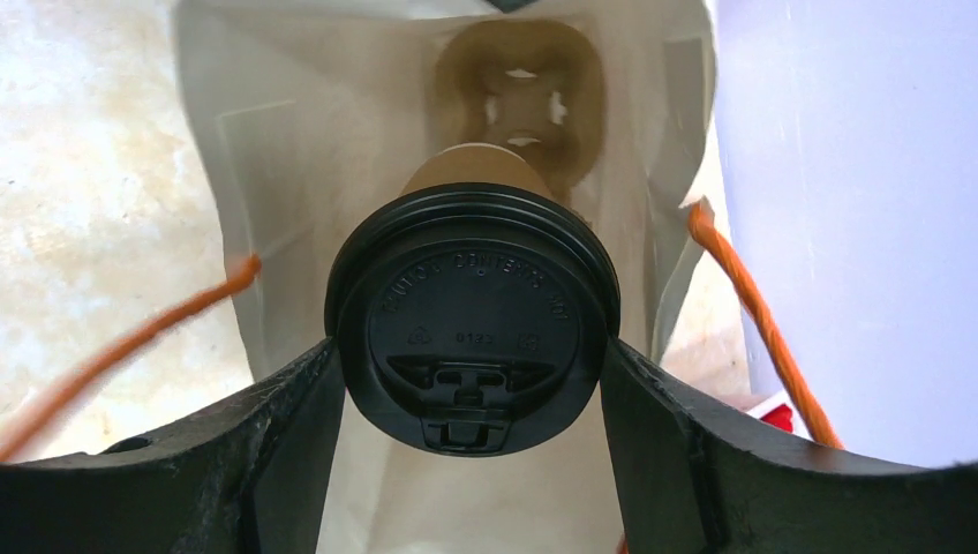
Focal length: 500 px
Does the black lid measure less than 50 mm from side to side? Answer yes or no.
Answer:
no
